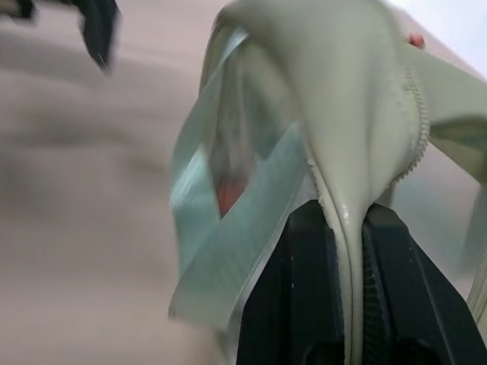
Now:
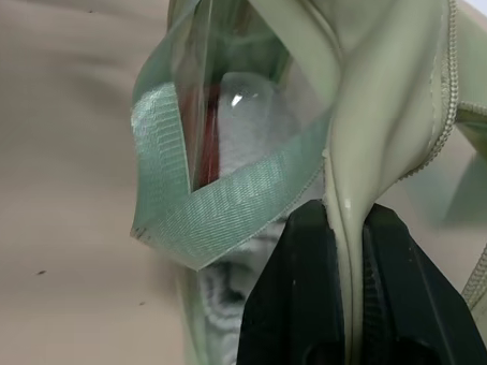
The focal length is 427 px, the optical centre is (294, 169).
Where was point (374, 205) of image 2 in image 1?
on the gripper
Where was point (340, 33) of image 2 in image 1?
hidden
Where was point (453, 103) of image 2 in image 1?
moved
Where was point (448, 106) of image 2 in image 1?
moved
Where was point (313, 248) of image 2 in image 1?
on the gripper
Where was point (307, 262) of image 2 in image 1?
on the gripper
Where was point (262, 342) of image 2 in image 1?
on the gripper
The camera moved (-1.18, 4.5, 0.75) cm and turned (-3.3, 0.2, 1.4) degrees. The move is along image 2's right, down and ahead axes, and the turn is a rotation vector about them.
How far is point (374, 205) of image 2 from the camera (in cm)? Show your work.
Same point in image 1: it moves with the camera, so can't triangulate
Depth by eye ≈ 8.3 cm
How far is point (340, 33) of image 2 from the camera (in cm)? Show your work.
Same point in image 1: hidden, so can't triangulate
Depth by eye ≈ 12.0 cm
